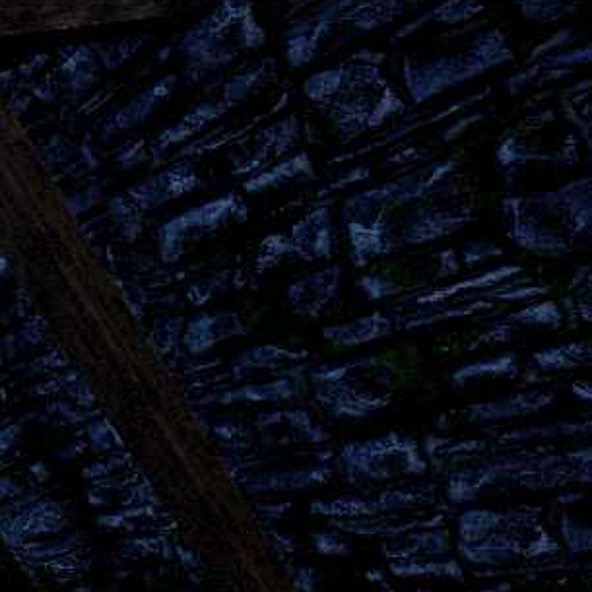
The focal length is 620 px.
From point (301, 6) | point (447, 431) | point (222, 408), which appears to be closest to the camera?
point (301, 6)

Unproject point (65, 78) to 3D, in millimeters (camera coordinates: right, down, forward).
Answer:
(-2029, -1875, 5542)

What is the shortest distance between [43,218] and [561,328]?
3.30 m

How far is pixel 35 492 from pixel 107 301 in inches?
191

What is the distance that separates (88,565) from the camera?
7.08 meters

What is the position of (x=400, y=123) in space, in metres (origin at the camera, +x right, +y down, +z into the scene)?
(0.70, -1.15, 4.36)

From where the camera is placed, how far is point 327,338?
4.95 meters

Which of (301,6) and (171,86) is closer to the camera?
(301,6)

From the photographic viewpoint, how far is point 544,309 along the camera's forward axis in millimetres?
4217

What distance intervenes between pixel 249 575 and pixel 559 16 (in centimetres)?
370

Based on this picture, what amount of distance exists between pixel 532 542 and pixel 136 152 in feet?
14.7

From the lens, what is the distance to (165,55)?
4.89m

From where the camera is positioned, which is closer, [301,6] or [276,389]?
[301,6]

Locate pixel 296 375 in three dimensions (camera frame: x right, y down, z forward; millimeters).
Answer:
(-10, 682, 5170)

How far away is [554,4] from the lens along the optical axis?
3797 millimetres

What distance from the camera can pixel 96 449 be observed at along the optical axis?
6.57 m

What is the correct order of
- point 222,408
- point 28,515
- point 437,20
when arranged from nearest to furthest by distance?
point 437,20, point 222,408, point 28,515

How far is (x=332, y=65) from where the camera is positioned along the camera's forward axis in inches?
175

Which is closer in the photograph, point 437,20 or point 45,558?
point 437,20

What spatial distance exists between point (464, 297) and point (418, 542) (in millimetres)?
2105

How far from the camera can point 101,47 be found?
5214 mm

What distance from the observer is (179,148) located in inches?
204

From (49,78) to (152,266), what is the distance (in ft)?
6.25
